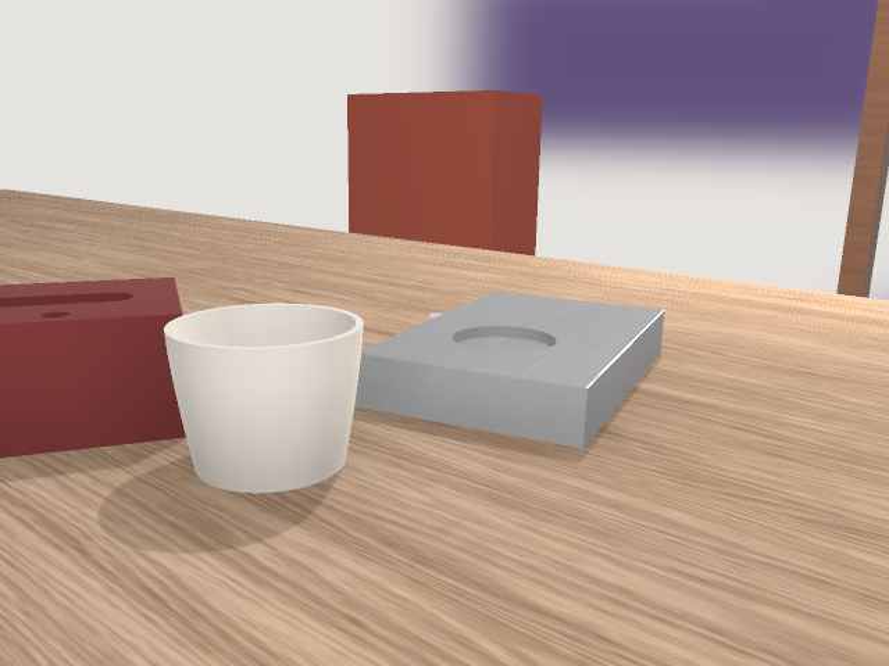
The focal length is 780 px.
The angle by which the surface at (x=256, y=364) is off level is 86 degrees.
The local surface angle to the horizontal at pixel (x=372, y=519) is 0 degrees.
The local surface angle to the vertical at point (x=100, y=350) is 0 degrees.
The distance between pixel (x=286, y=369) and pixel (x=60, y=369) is 0.093 metres.
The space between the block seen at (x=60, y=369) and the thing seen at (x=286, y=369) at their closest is 0.008 metres.
